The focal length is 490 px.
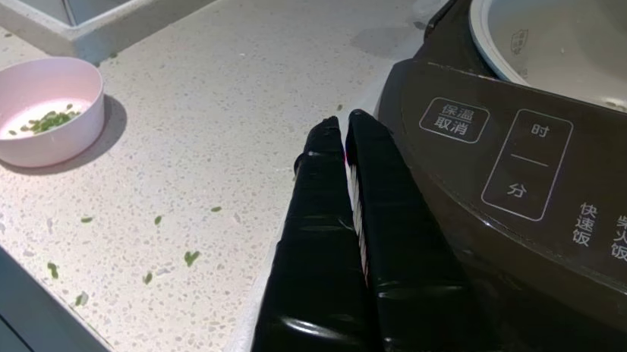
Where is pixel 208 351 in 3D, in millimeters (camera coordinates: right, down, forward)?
(-67, 112, 318)

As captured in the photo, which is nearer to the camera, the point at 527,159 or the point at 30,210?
the point at 527,159

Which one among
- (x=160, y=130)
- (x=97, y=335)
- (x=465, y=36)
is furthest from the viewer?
(x=160, y=130)

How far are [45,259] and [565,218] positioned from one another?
35.2 centimetres

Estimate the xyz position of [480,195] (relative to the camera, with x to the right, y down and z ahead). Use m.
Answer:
(0.055, 0.006, 0.161)

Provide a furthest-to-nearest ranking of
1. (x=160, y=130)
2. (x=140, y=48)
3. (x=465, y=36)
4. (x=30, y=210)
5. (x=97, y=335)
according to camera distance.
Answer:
(x=140, y=48) > (x=160, y=130) > (x=30, y=210) > (x=97, y=335) > (x=465, y=36)

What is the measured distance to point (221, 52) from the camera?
1.815ft

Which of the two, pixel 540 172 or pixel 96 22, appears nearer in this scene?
pixel 540 172

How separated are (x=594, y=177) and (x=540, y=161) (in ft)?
0.06

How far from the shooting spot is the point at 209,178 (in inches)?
16.54

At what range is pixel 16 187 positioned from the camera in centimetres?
41.3

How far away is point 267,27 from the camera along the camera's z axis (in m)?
0.59

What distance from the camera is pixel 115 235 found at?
0.38 m

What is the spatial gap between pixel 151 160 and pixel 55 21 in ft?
0.72

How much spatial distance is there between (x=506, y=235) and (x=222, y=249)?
25.8 cm

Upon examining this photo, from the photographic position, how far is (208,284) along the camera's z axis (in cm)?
35.1

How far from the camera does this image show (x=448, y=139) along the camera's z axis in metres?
0.18

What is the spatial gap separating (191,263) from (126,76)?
259 millimetres

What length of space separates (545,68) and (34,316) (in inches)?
27.42

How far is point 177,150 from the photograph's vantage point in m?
0.44

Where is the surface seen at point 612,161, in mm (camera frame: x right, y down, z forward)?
(103, -5, 168)

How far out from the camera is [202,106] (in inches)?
19.19

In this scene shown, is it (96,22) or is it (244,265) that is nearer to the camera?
(244,265)
